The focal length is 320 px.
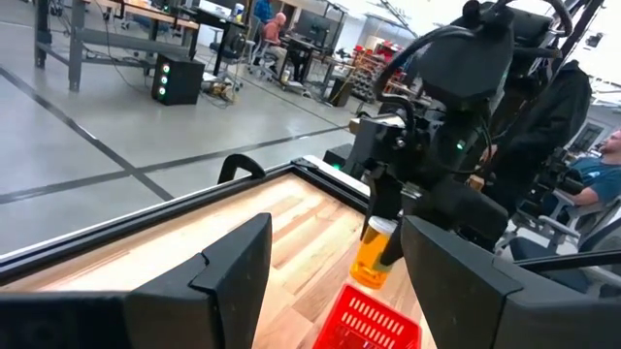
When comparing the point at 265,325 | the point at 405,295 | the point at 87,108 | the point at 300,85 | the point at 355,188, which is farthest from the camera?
the point at 300,85

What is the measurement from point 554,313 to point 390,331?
0.415m

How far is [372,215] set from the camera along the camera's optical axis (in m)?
0.348

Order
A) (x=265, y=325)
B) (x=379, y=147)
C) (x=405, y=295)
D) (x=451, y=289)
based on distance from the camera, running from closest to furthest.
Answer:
1. (x=451, y=289)
2. (x=379, y=147)
3. (x=265, y=325)
4. (x=405, y=295)

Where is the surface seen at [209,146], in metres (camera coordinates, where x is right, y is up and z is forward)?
(-0.955, 0.282, 2.906)

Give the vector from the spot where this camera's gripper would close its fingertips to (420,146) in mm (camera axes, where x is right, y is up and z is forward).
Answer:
(89, 47, 177)

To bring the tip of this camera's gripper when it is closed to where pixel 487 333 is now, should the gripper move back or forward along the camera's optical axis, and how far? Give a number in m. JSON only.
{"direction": "back", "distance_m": 0.045}

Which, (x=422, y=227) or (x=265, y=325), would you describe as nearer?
(x=422, y=227)

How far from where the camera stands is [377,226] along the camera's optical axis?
326 mm

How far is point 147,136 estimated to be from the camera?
2.657m

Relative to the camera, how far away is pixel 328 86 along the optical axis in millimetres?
5206

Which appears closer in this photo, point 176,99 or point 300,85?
point 176,99

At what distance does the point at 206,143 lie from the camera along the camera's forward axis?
9.592 ft

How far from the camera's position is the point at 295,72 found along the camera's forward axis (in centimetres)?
507.5

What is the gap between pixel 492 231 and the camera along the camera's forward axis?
0.253 metres

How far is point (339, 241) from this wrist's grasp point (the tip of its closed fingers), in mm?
531

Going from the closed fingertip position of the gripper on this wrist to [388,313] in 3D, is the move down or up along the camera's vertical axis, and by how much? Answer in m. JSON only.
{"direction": "down", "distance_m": 0.161}

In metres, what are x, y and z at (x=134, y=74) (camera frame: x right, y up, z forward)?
(-2.291, 1.330, 4.013)

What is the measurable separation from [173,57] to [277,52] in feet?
6.233

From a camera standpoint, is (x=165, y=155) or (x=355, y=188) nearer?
(x=355, y=188)

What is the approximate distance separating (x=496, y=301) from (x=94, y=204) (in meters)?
2.082

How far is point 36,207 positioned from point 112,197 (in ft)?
1.128

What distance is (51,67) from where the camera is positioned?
10.651 ft

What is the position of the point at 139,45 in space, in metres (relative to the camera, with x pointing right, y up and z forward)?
(-1.855, 1.418, 3.337)

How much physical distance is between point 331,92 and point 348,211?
4.554m

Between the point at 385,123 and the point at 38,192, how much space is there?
205.2 cm

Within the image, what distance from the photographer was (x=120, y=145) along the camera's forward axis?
2.370m
